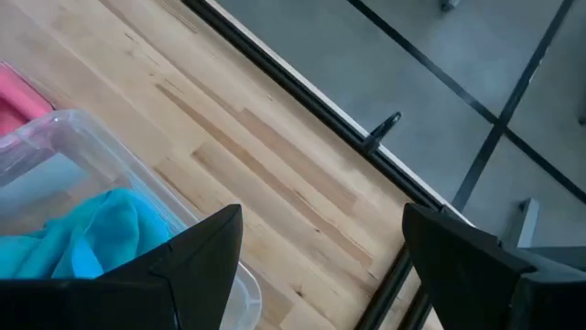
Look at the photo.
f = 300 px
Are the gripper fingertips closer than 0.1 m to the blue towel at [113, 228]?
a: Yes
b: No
b
